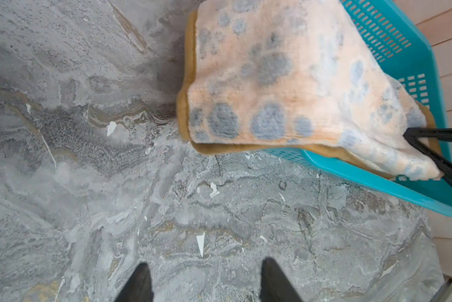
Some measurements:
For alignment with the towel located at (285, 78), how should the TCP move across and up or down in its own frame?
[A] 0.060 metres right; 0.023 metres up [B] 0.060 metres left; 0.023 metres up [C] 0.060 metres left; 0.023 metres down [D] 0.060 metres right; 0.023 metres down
[A] 0.060 metres right; 0.023 metres up
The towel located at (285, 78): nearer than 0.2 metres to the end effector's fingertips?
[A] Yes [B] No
[A] Yes
